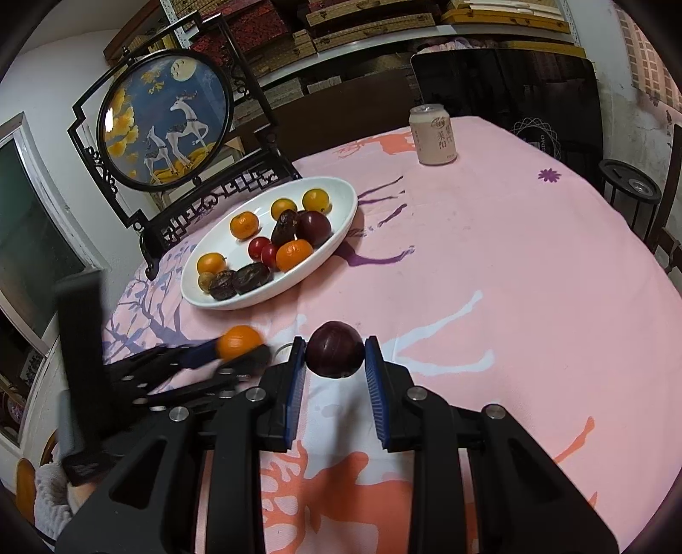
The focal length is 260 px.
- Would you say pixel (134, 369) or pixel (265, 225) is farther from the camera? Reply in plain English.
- In this photo, of pixel (134, 369) and pixel (265, 225), the more distant one is pixel (265, 225).
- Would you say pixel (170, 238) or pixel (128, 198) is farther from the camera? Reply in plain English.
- In this photo, of pixel (170, 238) and pixel (128, 198), the more distant one is pixel (128, 198).
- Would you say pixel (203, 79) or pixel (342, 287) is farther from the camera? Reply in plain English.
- In this photo, of pixel (203, 79) and pixel (342, 287), the more distant one is pixel (203, 79).
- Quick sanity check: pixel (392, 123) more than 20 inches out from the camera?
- yes
